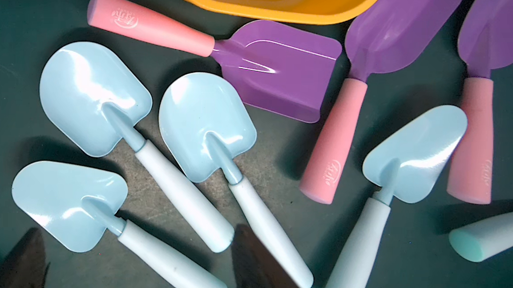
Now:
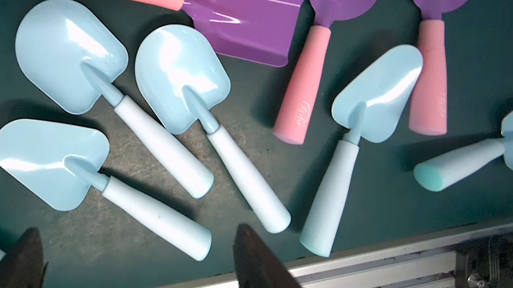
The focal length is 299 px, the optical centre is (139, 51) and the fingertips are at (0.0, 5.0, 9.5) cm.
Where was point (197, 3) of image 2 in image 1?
[227, 50]
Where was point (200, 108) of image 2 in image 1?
[223, 157]
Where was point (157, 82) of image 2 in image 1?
[181, 129]
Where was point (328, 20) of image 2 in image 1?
[364, 73]
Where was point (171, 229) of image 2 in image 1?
[187, 283]
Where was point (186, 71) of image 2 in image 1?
[211, 120]
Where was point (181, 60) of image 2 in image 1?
[206, 109]
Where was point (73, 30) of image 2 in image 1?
[98, 73]
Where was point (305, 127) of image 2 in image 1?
[334, 187]
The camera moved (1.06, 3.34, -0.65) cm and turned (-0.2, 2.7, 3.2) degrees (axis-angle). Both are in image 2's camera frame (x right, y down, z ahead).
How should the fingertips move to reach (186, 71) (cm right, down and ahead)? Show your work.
In image 1: (211, 120)
Lens distortion: small, but non-square pixels can throw off triangulation
Depth by eye ≈ 25.9 cm
Right of the camera = (x - centre x) * depth / focal length = (186 - 139) * 25.9 / 299 = 4.1 cm
Down from the camera = (y - centre y) * depth / focal length = (71 - 51) * 25.9 / 299 = 1.7 cm
Offset = (right, down, depth) - fingertips = (4.1, 1.7, 25.9) - (0.0, 5.0, 9.5) = (4.1, -3.3, 16.4) cm
Between the fingers? no
